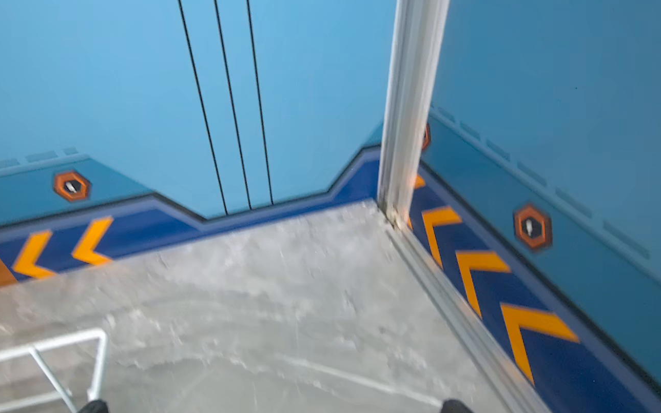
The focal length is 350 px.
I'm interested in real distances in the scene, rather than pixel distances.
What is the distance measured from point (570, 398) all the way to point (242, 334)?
0.326m

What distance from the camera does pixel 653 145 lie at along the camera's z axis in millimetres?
268

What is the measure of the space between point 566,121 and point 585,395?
22.9cm

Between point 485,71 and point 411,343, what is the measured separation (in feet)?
0.906

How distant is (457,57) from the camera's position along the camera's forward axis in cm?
42.0

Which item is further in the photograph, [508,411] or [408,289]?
[408,289]

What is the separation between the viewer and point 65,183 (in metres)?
0.400

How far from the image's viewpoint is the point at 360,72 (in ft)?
1.549

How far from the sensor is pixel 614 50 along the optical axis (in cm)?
27.9

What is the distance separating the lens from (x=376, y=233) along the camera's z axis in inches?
20.03

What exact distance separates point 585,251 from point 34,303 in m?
0.607

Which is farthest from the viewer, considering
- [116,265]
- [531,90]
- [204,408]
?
[116,265]

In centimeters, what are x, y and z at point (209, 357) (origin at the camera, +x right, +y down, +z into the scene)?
(-13.3, 15.4, 35.6)

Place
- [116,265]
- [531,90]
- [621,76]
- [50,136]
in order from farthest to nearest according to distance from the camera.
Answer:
[116,265] → [50,136] → [531,90] → [621,76]

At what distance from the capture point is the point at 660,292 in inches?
10.93

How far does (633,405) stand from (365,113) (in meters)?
0.387

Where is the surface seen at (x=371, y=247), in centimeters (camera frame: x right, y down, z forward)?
(5.3, 5.3, 48.8)

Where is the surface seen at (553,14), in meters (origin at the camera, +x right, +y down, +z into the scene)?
(0.175, -0.143, 0.313)

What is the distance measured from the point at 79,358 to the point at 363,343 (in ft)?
1.042

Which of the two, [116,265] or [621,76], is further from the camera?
[116,265]

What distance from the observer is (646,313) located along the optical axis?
28.7 centimetres

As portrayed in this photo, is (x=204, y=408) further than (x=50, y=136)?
No

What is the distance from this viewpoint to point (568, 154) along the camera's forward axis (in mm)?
322
